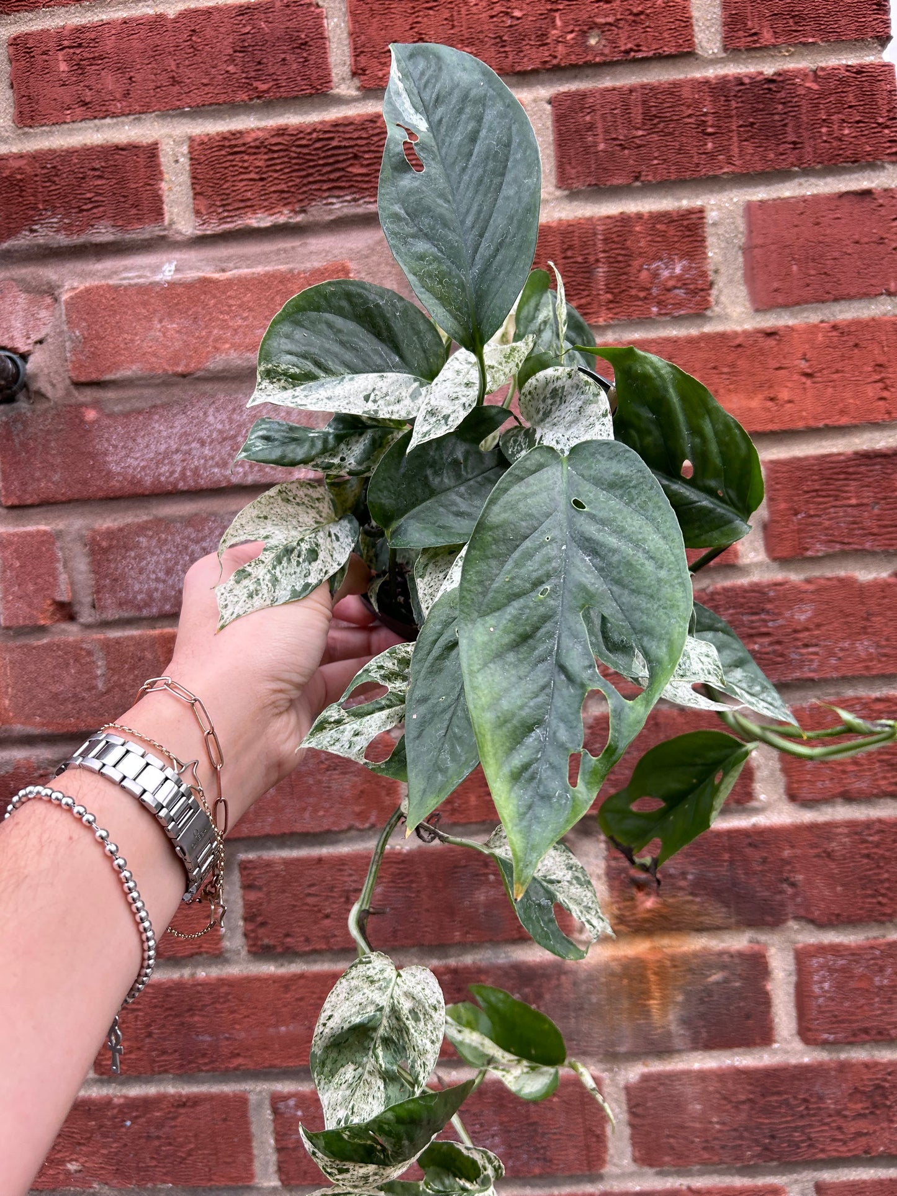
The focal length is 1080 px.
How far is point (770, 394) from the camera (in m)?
0.59
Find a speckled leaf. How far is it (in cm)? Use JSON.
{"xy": [384, 1139], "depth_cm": 40.5}
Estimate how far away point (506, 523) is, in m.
0.34
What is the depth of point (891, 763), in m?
0.61
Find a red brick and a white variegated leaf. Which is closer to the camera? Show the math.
Red brick: at (489, 1128), depth ≈ 63.4 cm
White variegated leaf: at (375, 1039), depth ≈ 43.6 cm
Compare the depths: 43.6 < 63.4
Answer: white variegated leaf
